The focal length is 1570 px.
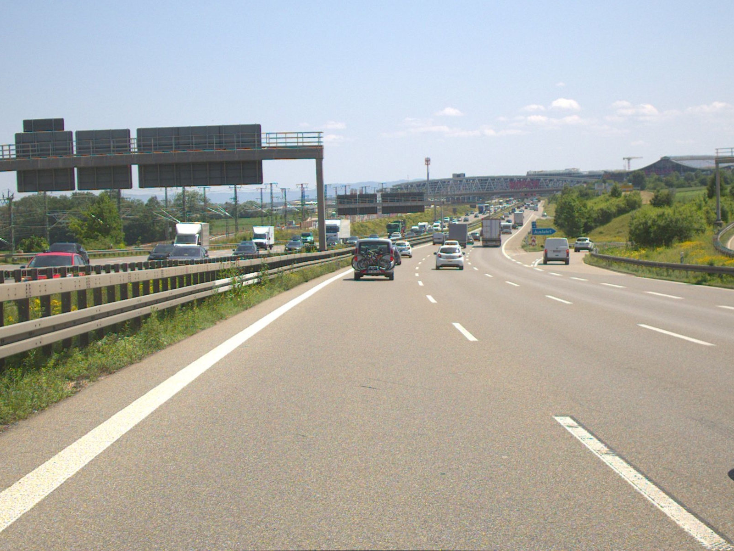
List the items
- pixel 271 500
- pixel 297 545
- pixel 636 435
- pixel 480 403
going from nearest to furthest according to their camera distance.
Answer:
pixel 297 545, pixel 271 500, pixel 636 435, pixel 480 403

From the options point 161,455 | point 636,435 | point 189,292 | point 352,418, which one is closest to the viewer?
point 161,455

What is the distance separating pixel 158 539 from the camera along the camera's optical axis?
8426 millimetres

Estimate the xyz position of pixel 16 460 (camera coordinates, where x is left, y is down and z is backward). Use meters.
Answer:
(2.54, 1.33, -11.39)

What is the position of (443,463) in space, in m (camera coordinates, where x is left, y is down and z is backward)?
(-0.56, 1.37, -11.56)

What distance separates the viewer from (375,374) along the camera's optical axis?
1932 centimetres

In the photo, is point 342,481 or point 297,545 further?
point 342,481

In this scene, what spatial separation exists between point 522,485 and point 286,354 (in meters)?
12.7

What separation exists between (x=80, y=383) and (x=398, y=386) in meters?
3.54

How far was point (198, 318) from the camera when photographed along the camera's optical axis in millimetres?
28575

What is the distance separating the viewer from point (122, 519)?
29.5ft

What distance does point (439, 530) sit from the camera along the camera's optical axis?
8891 millimetres

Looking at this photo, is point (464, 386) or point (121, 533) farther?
point (464, 386)

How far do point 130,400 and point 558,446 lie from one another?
16.8ft

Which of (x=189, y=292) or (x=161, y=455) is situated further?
(x=189, y=292)

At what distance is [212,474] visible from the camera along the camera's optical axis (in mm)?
10792

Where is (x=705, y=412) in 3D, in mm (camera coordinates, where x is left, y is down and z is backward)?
(-3304, 1324, -15345)

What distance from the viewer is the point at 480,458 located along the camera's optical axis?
11.7m

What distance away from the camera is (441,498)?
9.82 m

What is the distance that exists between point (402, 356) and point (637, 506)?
522 inches

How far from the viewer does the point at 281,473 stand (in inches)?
431

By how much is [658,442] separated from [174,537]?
5.56 meters

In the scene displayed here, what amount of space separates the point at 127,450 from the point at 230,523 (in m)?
3.43
